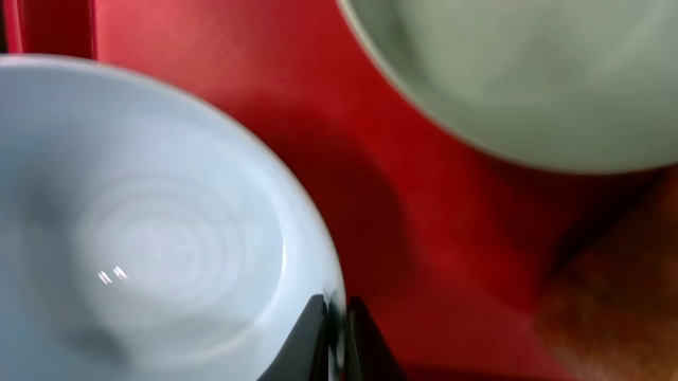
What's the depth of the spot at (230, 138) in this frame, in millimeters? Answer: 108
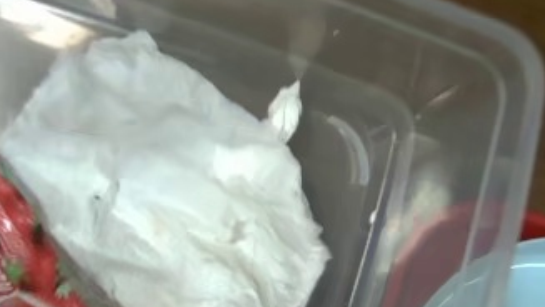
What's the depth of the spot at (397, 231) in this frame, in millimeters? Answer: 266
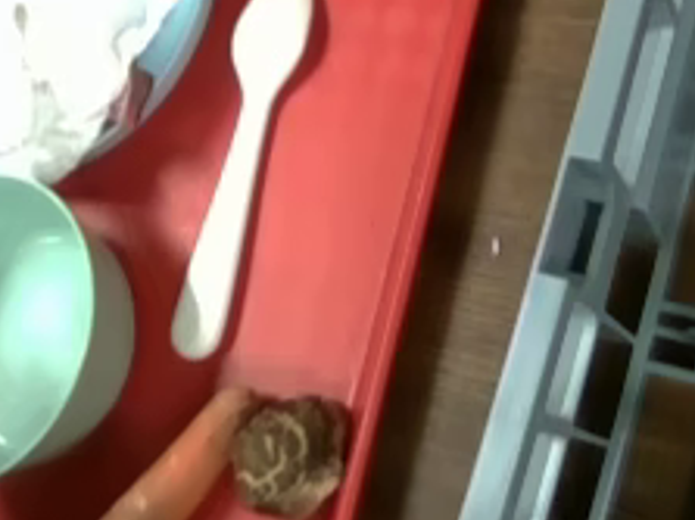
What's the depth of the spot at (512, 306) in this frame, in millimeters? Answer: 345
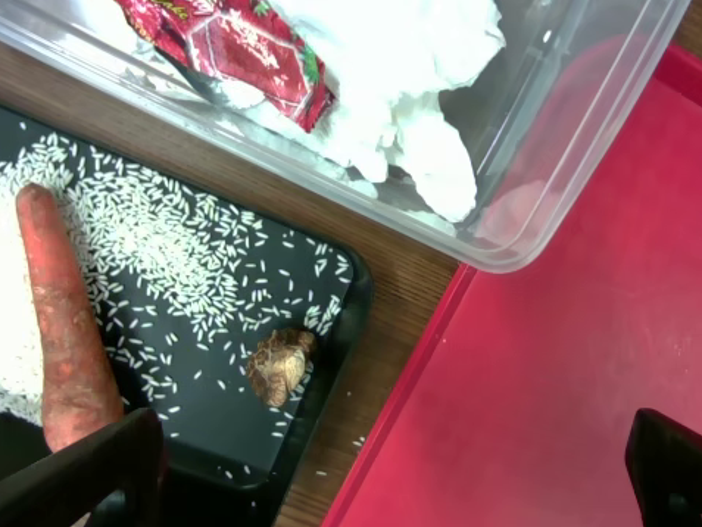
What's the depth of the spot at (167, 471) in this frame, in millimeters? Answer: 302
